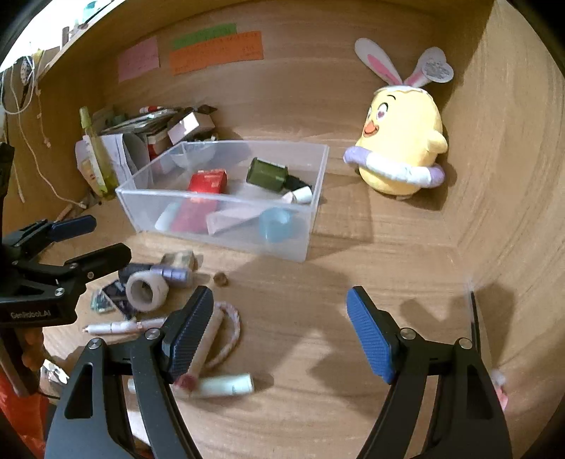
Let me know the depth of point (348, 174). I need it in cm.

Approx. 37.2cm.

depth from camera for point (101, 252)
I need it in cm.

Approx. 11.0cm.

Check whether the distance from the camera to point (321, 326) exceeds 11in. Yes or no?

No.

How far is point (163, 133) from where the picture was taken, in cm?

Approx. 36.0cm.

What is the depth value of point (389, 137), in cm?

Approx. 24.0cm.

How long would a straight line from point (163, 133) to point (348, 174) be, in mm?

Approx. 370mm.

